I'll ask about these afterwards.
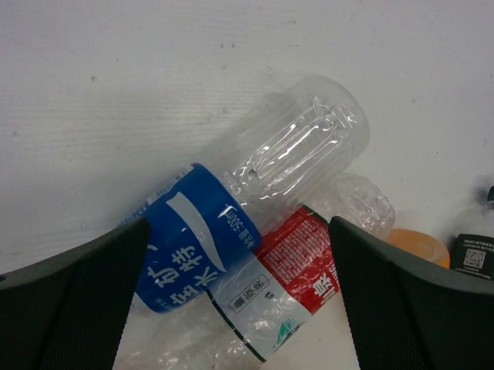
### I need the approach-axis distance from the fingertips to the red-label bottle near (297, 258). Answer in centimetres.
Approx. 0.7 centimetres.

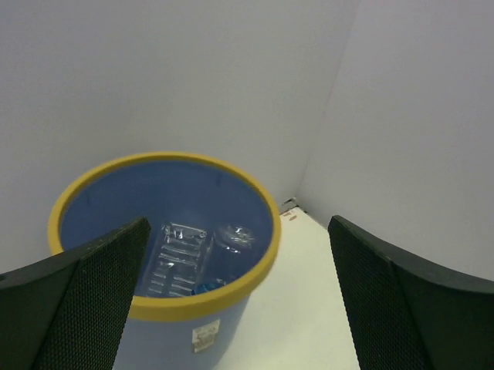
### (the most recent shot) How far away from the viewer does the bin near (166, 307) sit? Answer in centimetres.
Approx. 25.8 centimetres.

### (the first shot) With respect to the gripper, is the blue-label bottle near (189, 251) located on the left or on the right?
Left.

